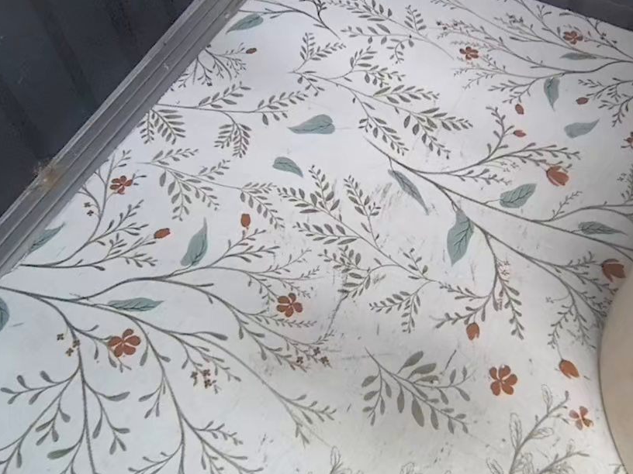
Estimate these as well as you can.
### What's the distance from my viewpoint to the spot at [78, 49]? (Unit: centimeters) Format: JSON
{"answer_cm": 43.4}

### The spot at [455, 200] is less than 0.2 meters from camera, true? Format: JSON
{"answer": false}

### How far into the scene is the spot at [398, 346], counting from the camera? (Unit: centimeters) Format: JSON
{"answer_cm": 28.9}

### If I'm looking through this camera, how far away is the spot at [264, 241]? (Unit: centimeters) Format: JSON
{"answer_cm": 33.2}

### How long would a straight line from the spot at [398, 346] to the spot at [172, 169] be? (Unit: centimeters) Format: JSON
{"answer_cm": 18.7}

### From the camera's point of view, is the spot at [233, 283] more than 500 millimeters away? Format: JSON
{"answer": false}

